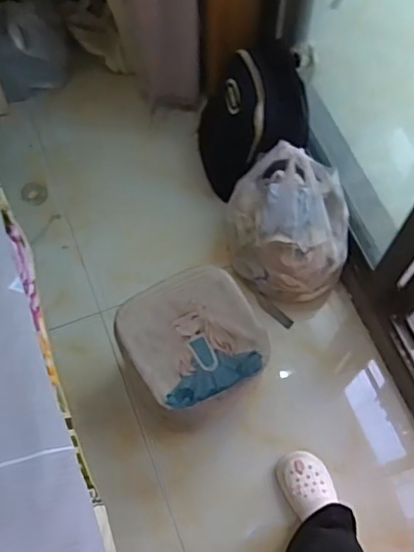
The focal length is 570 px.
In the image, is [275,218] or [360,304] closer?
[275,218]

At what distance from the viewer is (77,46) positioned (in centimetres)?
160.9

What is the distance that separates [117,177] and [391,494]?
3.555 feet

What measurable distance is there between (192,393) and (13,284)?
1.226 feet

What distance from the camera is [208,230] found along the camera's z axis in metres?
1.533

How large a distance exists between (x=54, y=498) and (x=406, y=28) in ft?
5.748

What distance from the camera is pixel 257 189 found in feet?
4.397

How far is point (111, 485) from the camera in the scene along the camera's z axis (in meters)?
1.200

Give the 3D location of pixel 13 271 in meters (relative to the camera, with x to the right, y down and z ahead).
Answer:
(-0.342, -0.007, 1.008)

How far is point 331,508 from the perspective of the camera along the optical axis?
1131mm

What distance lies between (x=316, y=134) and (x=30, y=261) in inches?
29.34

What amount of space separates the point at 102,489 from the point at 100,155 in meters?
0.907

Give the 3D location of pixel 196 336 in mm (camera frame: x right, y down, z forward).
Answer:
(-20, 121, 1104)

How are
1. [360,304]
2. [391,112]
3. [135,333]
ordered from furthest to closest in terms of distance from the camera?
[391,112], [360,304], [135,333]

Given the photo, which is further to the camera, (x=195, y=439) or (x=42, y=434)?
(x=195, y=439)

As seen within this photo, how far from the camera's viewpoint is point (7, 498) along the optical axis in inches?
31.63

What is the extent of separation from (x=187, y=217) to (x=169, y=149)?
0.623 ft

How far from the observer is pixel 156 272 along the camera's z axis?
1.480m

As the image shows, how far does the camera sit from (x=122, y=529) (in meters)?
1.161

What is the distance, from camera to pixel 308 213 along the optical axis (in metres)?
1.257

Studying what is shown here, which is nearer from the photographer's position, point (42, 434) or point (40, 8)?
point (42, 434)

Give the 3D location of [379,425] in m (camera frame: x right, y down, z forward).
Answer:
(0.846, 0.733, 2.719)

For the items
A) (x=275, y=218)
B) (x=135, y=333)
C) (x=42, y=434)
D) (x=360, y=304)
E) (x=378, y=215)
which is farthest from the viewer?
(x=378, y=215)
